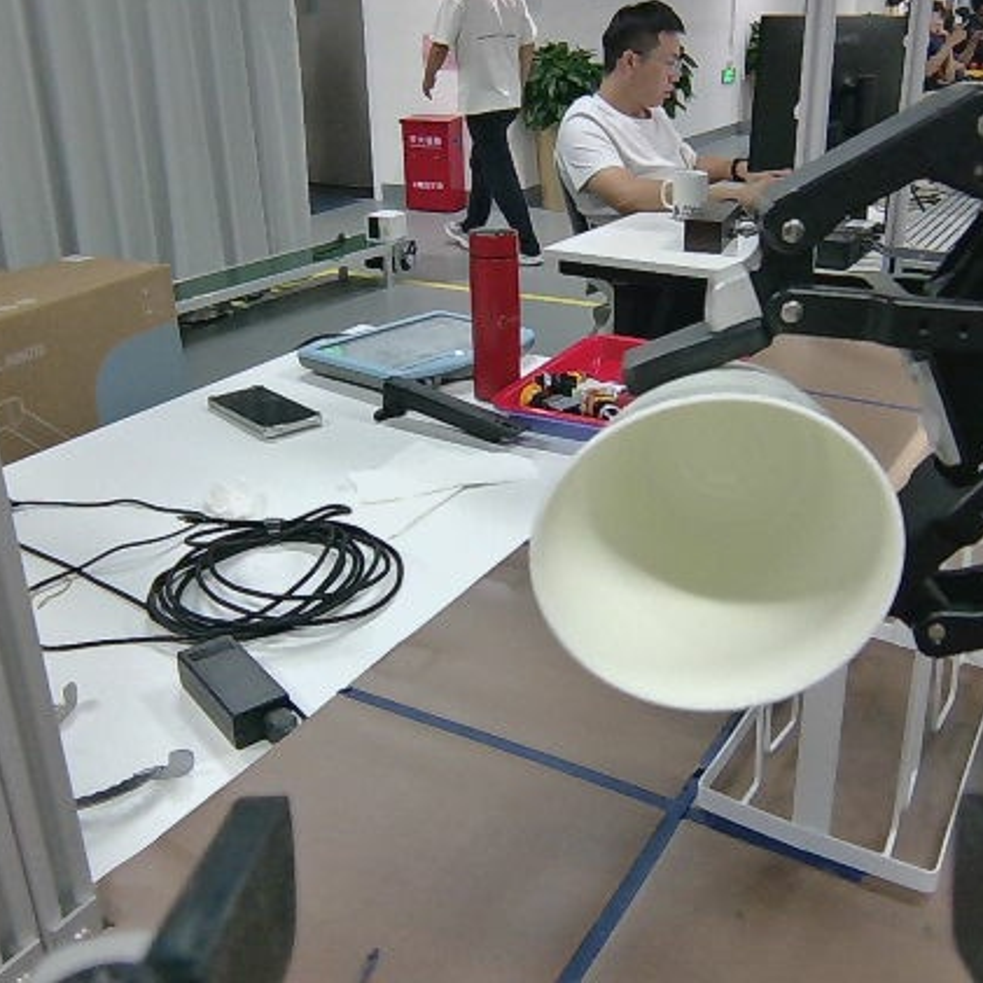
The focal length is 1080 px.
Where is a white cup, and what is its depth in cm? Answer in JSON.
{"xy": [717, 549], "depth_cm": 26.0}
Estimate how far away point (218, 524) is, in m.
1.097
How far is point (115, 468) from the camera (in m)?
1.236
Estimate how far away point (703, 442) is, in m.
0.253
